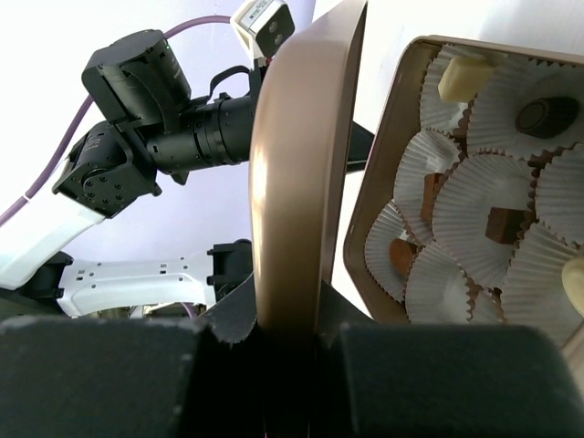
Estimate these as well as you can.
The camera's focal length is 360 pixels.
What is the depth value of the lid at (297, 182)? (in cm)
6.0 centimetres, roughly.
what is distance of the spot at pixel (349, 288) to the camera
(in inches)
16.8 inches, roughly.
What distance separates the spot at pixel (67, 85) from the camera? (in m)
Maybe 0.615 metres.
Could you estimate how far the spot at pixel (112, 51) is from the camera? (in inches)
10.6 inches or so.
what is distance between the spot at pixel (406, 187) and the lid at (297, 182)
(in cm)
Roughly 24.1 centimetres.
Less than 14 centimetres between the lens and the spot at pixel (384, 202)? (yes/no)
No.
